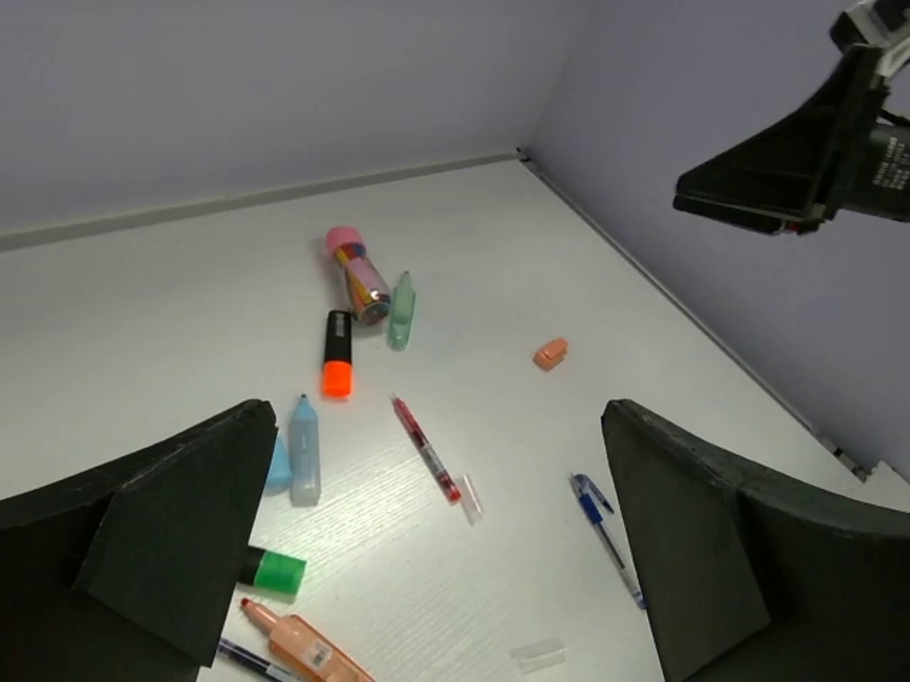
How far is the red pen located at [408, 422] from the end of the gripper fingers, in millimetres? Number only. 390
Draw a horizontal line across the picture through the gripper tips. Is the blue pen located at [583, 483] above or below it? below
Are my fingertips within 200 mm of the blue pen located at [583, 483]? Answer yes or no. no
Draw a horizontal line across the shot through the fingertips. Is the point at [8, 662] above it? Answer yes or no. no
